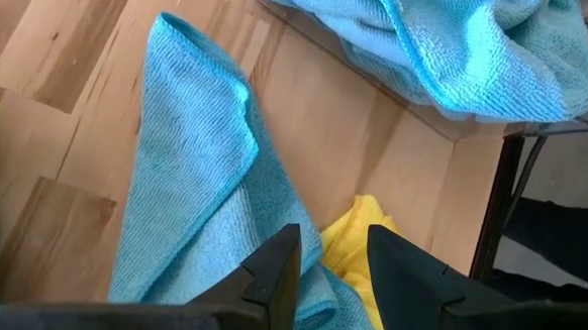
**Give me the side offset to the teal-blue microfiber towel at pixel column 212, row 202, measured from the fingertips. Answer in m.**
Estimate: 0.064 meters left.

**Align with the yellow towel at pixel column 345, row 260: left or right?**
right

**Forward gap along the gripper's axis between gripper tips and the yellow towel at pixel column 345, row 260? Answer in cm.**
I'd say 10.0 centimeters.

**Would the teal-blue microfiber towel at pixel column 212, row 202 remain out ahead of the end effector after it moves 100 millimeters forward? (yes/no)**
no

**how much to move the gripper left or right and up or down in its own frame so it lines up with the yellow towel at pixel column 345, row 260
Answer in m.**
Move the gripper 0.015 meters right and 0.073 meters down.

